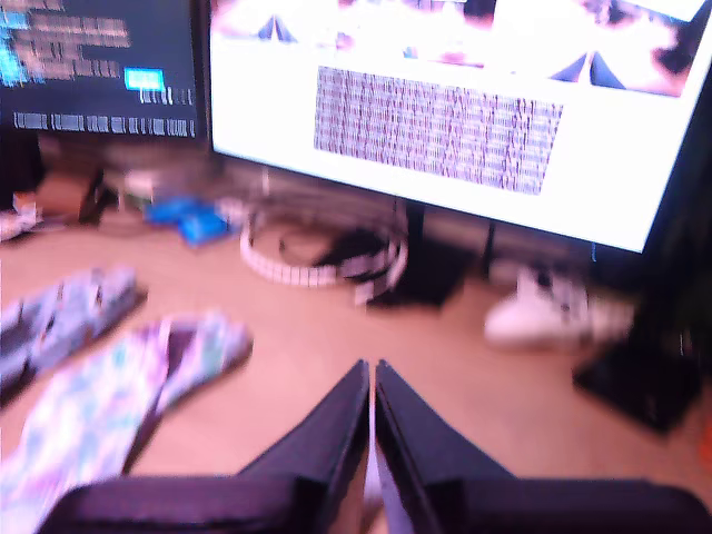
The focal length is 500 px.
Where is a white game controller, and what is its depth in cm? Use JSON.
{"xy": [550, 310], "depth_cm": 52.1}
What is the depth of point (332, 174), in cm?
60.6
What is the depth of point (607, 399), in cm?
45.9
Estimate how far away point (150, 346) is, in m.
0.438
